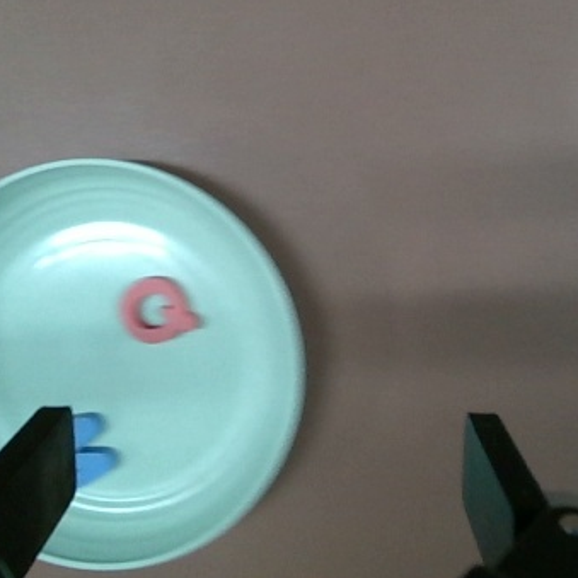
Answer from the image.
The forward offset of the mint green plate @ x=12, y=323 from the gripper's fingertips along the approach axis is 17 centimetres.
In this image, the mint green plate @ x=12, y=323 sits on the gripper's left.
